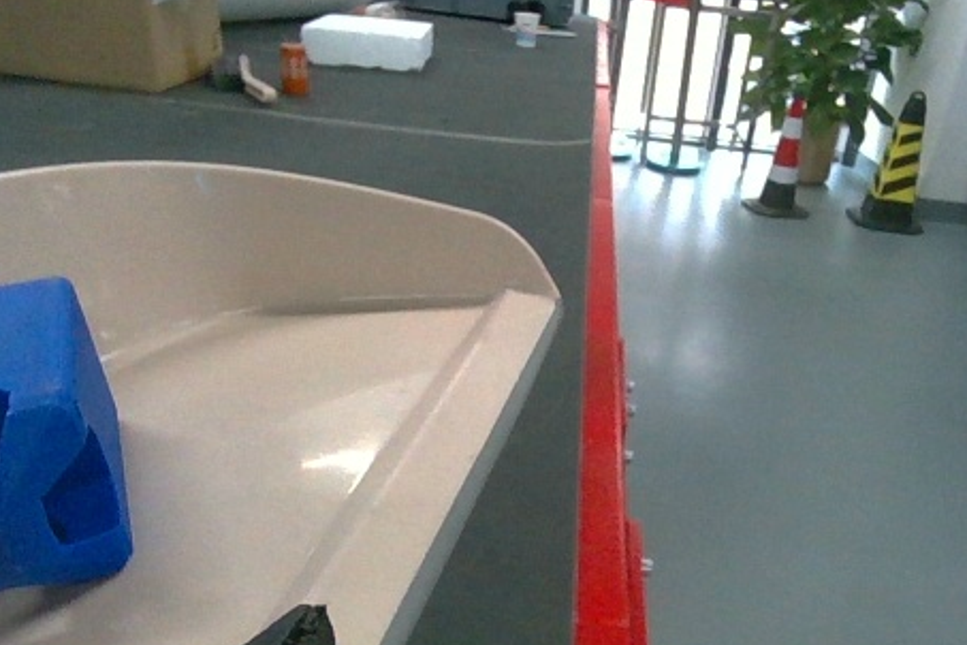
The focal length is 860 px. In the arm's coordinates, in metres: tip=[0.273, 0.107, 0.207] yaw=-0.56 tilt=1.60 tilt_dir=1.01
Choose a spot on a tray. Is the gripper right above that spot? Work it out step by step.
Tray: pixel (325, 379)
Going straight down, the gripper lands: below the picture
Offset right in the picture ≈ -0.099 m
Offset up in the picture ≈ 0.187 m
Picture right, in the arm's axes = (cos(yaw), sin(yaw)) = (cos(-0.56), sin(-0.56)) = (0.847, -0.531)
Picture up, in the arm's axes = (-sin(yaw), cos(yaw)) = (0.531, 0.847)
Move = offset right * picture right + offset up * picture up = -0.099 * (0.847, -0.531) + 0.187 * (0.531, 0.847) = (0.015, 0.211) m
New position = tip + move = (0.273, 0.107) + (0.015, 0.211) = (0.288, 0.318) m
Length of the move = sqrt(0.015^2 + 0.211^2) = 0.212 m
Lined up (within 0.02 m)? 0.212 >= 0.02, so no
